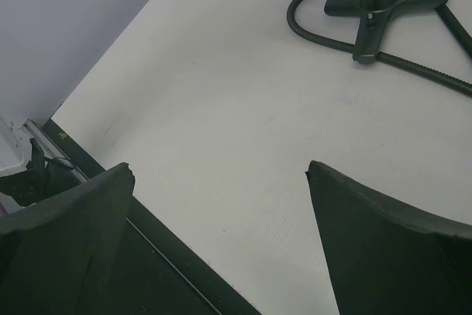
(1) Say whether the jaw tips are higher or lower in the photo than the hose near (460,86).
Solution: lower
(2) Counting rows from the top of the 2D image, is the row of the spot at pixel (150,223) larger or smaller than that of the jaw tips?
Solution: larger
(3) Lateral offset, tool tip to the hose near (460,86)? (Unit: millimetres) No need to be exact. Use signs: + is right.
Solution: 297
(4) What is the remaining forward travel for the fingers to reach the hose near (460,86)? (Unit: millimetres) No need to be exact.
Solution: 203
